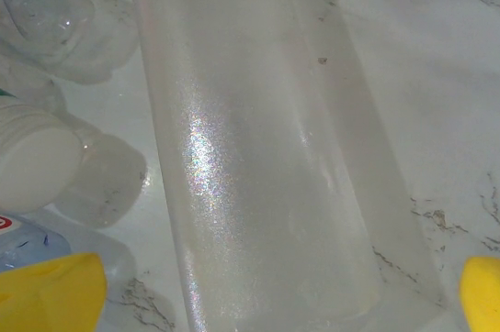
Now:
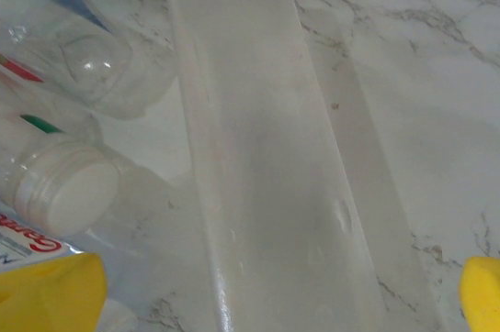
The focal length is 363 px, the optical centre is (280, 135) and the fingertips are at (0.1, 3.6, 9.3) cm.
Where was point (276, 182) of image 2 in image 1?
[255, 144]
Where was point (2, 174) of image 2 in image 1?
out of view
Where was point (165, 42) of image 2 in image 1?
out of view
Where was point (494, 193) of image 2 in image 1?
out of view
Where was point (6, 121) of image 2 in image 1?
out of view
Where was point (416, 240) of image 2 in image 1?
[416, 205]
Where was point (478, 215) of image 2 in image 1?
[484, 174]
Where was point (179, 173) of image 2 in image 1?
[151, 141]
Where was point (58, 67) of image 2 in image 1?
[4, 23]
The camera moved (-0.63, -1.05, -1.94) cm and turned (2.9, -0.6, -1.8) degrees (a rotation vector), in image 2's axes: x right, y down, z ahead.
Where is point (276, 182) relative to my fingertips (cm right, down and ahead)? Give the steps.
Same point in image 1: (255, 144)
Lens distortion: small
With the camera's turn undone = (255, 144) rotated by (-2.9, 0.6, 1.8) degrees = (258, 162)
Shift in y = 162 − 182 = -20 px
Pixels from centre = 162 − 135 = 27 px
Depth = (focal length × move down − pixels from centre × move ahead) ÷ shift = (363 × (-1.05) − 27 × (-1.94)) ÷ (-20) = (-381.15 − (-52.38)) ÷ (-20) = -328.77 ÷ (-20) = 16.4 cm
Right of the camera = (x − centre x) × depth ÷ focal length = (276 − 280) × 16.4 ÷ 363 = -0.2 cm
Down from the camera = (y − centre y) × depth ÷ focal length = (182 − 135) × 16.4 ÷ 363 = 2.1 cm
Offset = (right, down, depth) − fingertips = (-0.2, 2.1, 16.4) − (0.1, 3.6, 9.3) = (-0.3, -1.5, 7.1) cm
Between the fingers? no
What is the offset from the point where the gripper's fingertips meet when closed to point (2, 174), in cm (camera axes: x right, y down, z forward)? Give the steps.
Same point in image 1: out of view, so can't triangulate
Depth ≈ 14.8 cm
Right of the camera ≈ -11.5 cm
Down from the camera ≈ 1.6 cm
Offset = (right, down, depth) − fingertips = (-11.5, 1.6, 14.8) − (0.1, 3.6, 9.3) = (-11.6, -2.0, 5.5) cm
Between the fingers? no
